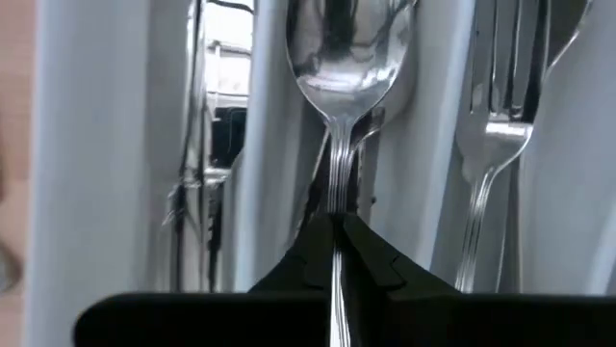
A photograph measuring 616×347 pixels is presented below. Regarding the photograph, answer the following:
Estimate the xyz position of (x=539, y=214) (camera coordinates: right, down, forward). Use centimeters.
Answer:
(9.4, 1.7, 12.5)

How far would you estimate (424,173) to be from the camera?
12.3 cm

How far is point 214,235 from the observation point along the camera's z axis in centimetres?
13.2

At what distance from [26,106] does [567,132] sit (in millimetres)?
226

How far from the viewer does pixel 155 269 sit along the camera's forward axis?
0.13 m

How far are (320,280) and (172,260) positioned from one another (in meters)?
0.10

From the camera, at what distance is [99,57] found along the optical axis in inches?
4.14

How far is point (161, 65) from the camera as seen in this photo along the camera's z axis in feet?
0.40

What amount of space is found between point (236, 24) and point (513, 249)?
0.14 m

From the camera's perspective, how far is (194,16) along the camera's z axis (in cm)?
12.1

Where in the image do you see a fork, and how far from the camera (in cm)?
[500,135], 12.3 cm

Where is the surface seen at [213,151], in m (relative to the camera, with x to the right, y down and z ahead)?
(-0.039, -0.009, 0.128)

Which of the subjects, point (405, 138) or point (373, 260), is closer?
point (373, 260)

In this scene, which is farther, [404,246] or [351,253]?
[404,246]

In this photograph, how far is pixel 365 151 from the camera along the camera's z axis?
0.13 m

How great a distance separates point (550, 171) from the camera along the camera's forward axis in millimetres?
124

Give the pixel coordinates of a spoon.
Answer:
[349, 53]

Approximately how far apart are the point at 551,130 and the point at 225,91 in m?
0.13

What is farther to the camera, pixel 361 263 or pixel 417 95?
pixel 417 95
